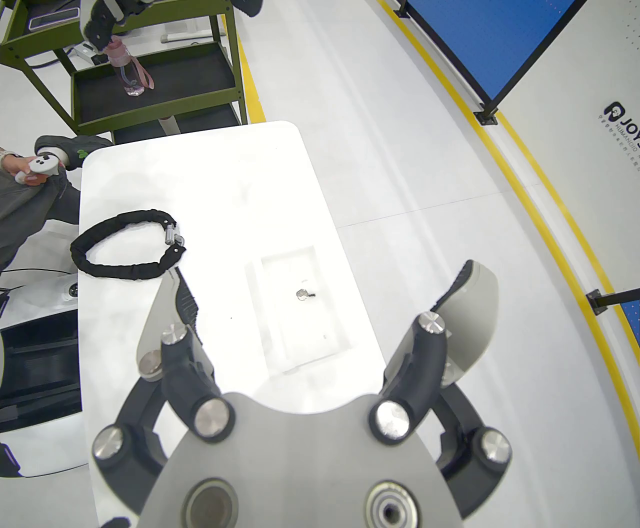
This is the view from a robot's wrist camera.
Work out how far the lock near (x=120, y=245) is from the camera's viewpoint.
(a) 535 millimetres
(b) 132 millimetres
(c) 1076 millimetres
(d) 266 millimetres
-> a
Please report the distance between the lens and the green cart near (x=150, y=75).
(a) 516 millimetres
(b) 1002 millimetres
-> b
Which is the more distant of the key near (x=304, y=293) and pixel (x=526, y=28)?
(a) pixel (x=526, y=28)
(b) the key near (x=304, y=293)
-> a
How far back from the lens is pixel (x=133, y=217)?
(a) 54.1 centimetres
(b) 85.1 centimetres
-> a
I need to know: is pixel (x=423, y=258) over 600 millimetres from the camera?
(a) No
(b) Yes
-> b
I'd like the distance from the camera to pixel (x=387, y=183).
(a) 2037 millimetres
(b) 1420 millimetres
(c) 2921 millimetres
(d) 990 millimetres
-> b
